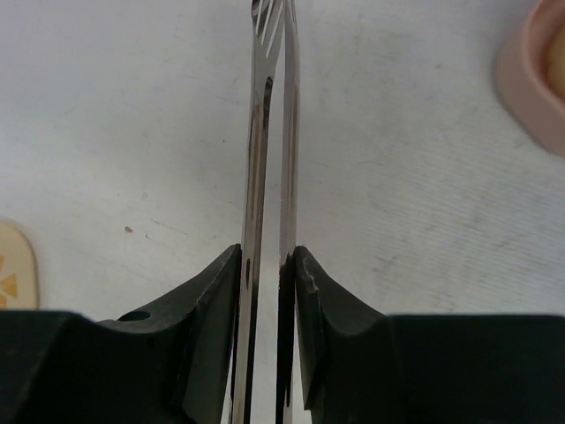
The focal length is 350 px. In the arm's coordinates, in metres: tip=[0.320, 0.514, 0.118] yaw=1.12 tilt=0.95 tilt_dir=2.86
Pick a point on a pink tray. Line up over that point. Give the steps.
Pink tray: at (526, 94)
Where the gripper would land: (304, 246)
Error right in the image ~ 0.126 m
Error up in the image ~ 0.084 m
Image right, in the arm's axes = (cos(yaw), sin(yaw)) = (cos(1.12), sin(1.12)) = (0.436, 0.900)
Image up, in the arm's axes = (-sin(yaw), cos(yaw)) = (-0.900, 0.436)
Move = error right * image right + error up * image up = 0.126 * (0.436, 0.900) + 0.084 * (-0.900, 0.436) = (-0.021, 0.150) m
New position = tip + move = (0.320, 0.514) + (-0.021, 0.150) = (0.299, 0.664) m
Distance to move = sqrt((-0.021)**2 + 0.150**2) = 0.151 m
Lined up before moving (within 0.02 m)? 0.151 >= 0.02, so no
